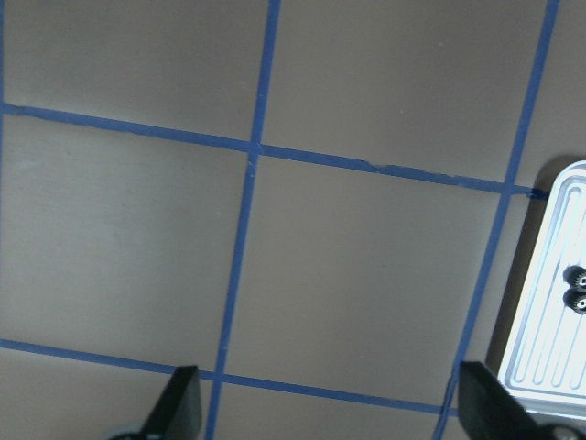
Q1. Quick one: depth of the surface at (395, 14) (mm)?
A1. 367

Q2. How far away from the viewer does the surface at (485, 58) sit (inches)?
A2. 14.8

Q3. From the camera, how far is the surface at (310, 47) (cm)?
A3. 37.4

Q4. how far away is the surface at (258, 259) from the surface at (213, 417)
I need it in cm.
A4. 18.7

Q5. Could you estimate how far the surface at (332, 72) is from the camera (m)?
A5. 0.379

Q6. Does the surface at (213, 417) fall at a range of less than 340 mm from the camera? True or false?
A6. false

